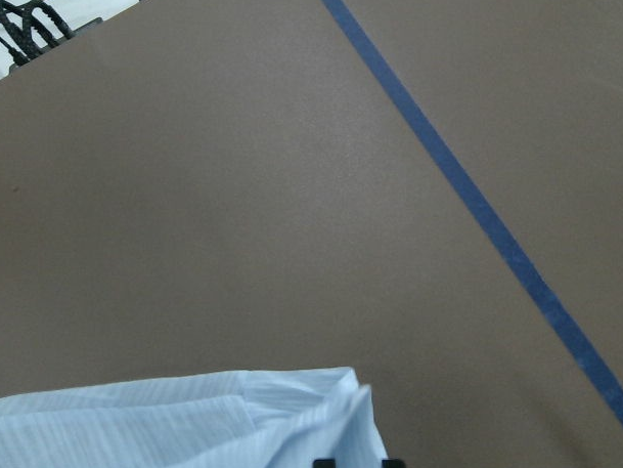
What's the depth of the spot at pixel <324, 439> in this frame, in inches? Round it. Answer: 8 in
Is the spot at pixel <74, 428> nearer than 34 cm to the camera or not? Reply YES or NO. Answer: YES
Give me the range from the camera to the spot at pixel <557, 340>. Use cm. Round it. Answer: 21 cm
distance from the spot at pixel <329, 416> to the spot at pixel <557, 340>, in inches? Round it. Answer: 4 in
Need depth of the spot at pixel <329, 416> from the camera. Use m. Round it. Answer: 0.20 m
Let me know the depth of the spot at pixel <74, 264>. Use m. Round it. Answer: 0.26 m
